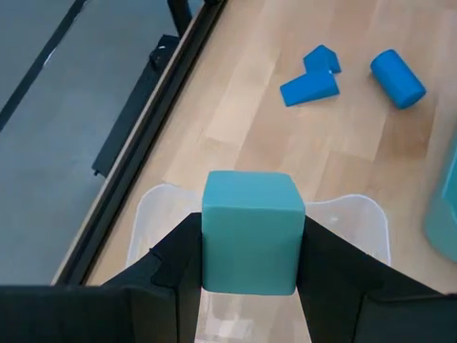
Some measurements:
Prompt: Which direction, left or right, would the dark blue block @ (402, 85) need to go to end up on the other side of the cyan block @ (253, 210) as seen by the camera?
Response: left

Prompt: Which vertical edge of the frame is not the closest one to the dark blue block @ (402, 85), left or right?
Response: left

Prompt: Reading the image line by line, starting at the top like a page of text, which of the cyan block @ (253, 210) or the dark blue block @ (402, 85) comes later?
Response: the cyan block

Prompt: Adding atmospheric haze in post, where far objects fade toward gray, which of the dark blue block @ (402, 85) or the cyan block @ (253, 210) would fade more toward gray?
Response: the dark blue block

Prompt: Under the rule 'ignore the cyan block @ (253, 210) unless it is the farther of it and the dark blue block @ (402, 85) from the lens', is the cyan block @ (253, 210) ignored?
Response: yes

